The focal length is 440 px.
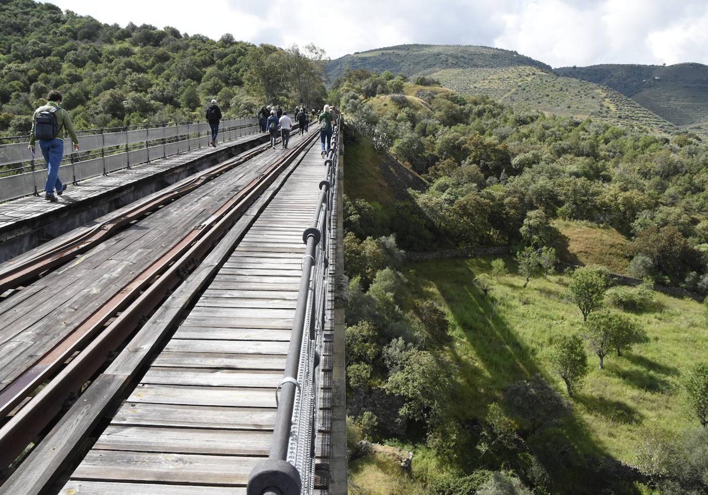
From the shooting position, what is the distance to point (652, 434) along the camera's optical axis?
58.7 ft

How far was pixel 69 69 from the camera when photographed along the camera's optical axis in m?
51.5

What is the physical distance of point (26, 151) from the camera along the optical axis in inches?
389

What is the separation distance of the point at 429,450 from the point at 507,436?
312cm

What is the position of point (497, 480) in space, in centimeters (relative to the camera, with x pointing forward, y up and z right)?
(1514, -794, 489)

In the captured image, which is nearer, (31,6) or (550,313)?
(550,313)

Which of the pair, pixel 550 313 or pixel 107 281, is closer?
pixel 107 281

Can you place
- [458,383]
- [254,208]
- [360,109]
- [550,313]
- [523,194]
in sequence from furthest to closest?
[360,109] > [523,194] > [550,313] > [458,383] > [254,208]

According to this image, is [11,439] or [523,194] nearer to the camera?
[11,439]

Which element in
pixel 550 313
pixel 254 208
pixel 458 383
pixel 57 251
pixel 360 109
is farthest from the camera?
pixel 360 109

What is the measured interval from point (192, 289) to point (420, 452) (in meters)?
15.7

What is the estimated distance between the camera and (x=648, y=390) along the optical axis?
69.2 feet

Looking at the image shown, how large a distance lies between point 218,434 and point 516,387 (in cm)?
1899

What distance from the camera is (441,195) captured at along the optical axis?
42.1 meters

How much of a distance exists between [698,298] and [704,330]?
21.2 feet

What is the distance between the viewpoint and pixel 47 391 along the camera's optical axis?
10.3 ft

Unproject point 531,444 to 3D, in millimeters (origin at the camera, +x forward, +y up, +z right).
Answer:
(18109, -8007, 7215)

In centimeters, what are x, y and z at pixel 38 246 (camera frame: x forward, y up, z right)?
(733, 2, -520)

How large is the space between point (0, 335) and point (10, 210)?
195 inches

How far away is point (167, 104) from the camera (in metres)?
50.2

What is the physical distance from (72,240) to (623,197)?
151ft

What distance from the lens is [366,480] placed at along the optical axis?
15656 mm

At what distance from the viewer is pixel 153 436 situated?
289 cm
